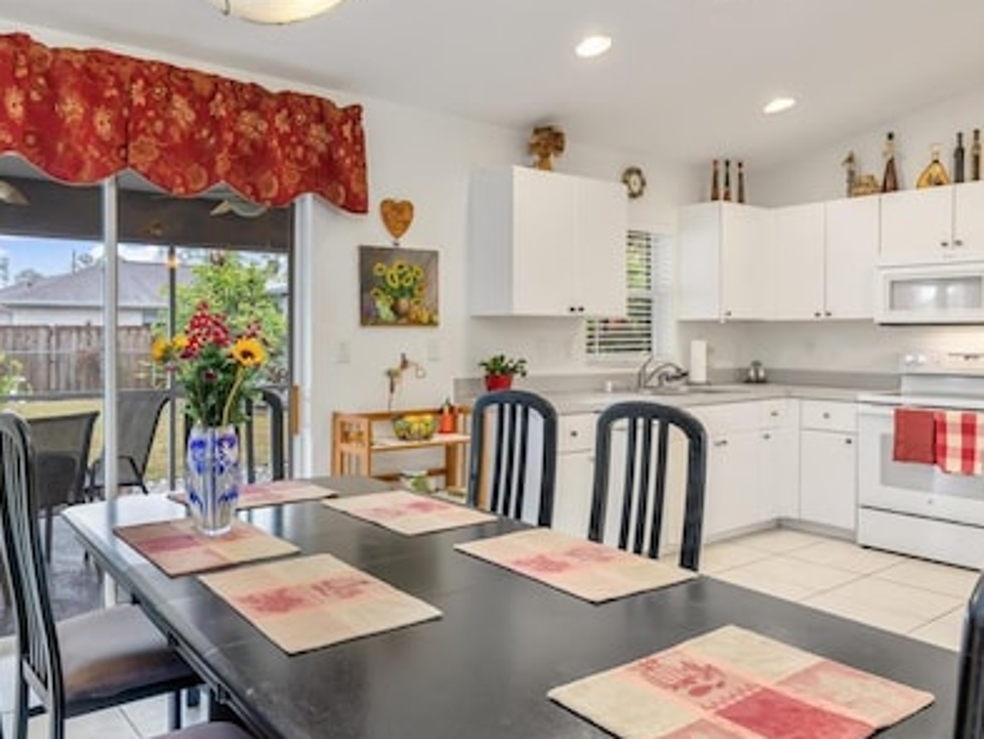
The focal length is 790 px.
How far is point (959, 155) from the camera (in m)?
4.71
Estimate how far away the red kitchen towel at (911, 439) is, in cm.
437.1
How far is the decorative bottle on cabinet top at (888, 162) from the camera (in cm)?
503.1
